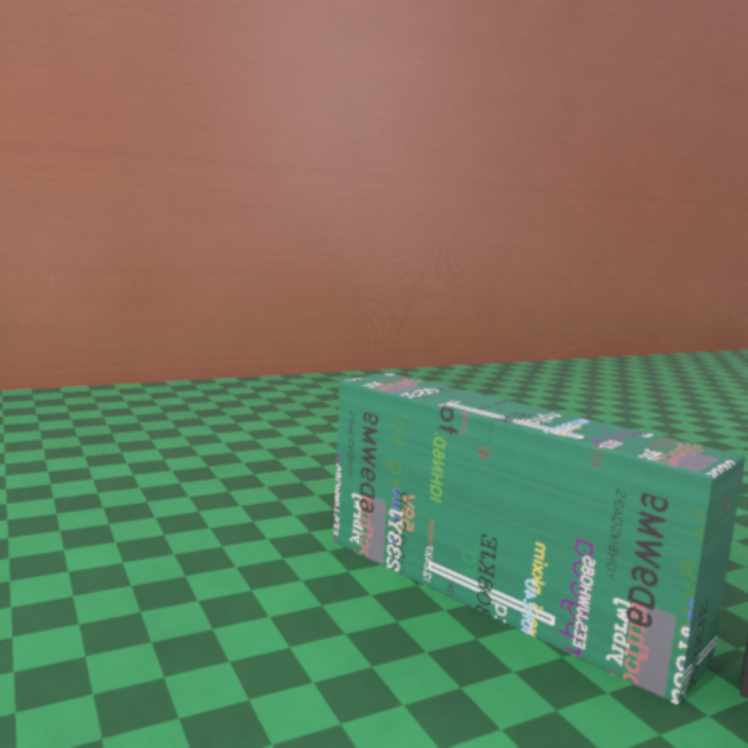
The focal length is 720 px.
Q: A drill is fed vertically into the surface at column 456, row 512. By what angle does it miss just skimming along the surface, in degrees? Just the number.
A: 0
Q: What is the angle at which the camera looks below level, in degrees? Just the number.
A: 12
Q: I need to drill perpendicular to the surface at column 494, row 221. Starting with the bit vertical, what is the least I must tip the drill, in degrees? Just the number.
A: 90
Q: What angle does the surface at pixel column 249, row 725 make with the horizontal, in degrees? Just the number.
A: 0
